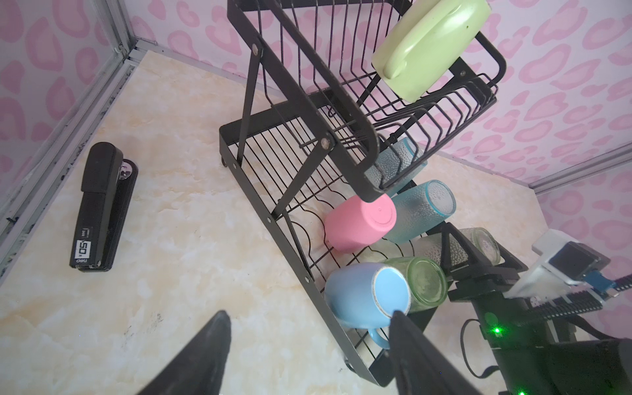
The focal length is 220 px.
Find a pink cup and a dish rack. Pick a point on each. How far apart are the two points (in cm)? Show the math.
Pink cup: pixel (358, 223), depth ≈ 30.5 cm
Dish rack: pixel (288, 148), depth ≈ 43.8 cm
Gap across the image ≈ 16.4 cm
Depth gap = 43.8 − 30.5 = 13.3 cm
Total distance = √(gap across the image² + depth gap²) = √(16.4² + 13.3²) = 21.1 cm
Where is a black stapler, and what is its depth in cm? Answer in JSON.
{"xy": [110, 173], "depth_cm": 27.9}
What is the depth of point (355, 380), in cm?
33.4
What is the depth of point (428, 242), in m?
0.370
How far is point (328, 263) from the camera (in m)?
0.368
